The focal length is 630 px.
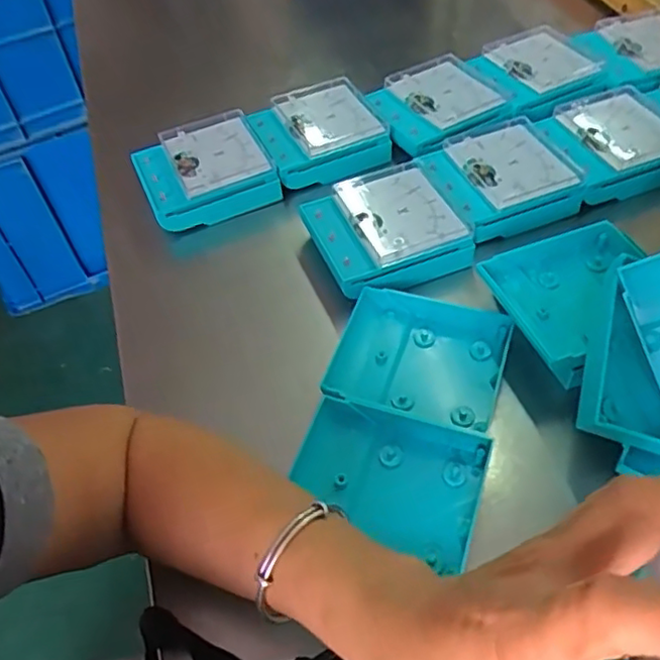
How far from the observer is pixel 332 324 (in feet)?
1.771

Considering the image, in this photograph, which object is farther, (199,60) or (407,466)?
(199,60)

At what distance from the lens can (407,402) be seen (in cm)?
43.8

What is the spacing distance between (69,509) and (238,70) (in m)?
1.034

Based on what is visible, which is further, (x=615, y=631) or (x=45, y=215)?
(x=45, y=215)

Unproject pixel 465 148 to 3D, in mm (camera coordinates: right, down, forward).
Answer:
(121, -162, 563)

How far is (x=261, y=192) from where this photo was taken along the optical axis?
572 millimetres

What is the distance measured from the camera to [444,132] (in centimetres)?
58.1

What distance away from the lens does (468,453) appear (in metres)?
0.410

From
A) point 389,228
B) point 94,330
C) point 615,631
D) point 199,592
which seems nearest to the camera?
point 615,631

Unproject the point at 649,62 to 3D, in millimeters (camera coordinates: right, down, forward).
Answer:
(321, -269, 634)

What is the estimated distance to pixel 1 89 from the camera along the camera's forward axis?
119.3 cm

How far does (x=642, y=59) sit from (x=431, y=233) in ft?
1.111

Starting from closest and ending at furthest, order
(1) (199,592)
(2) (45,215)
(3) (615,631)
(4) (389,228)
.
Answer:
(3) (615,631)
(1) (199,592)
(4) (389,228)
(2) (45,215)

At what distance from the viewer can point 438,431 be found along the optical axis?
0.416 m

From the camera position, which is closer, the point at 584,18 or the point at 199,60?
the point at 584,18

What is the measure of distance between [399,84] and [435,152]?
11.4 centimetres

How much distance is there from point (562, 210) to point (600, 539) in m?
0.406

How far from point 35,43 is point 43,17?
0.047 metres

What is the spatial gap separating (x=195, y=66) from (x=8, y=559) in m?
1.079

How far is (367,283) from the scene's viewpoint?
0.488m

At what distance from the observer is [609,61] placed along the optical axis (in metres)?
0.624

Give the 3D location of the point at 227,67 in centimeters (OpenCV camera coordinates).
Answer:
(-18.7, -48.0, 115.4)
